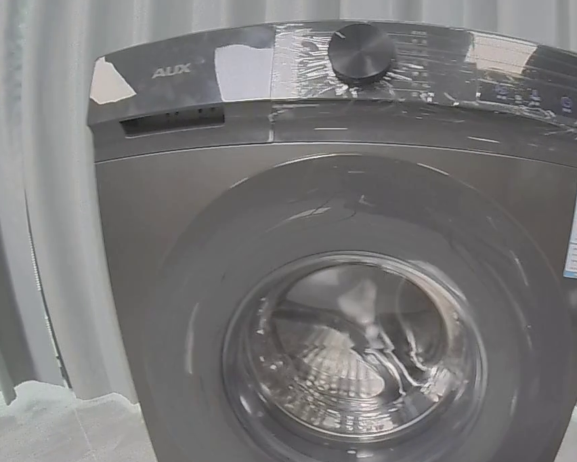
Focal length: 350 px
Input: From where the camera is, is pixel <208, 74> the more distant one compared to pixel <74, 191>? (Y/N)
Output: N
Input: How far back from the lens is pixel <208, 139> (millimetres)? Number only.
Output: 367
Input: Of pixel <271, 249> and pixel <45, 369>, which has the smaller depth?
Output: pixel <271, 249>
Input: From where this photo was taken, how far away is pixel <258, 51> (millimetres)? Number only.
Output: 348
